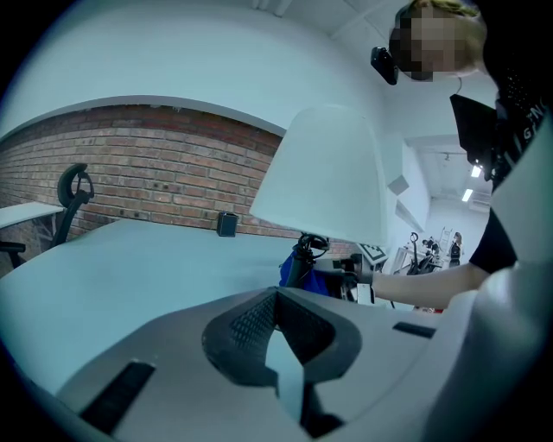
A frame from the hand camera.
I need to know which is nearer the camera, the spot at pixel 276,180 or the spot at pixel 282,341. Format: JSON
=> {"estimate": "spot at pixel 276,180"}
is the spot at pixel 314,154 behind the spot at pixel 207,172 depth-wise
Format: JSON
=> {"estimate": false}
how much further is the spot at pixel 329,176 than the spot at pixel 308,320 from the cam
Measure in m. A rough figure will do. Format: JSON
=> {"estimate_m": 0.05}
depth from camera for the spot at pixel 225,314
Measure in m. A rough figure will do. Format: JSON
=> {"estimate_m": 0.06}
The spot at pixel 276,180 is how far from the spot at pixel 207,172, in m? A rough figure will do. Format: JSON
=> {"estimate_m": 0.71}
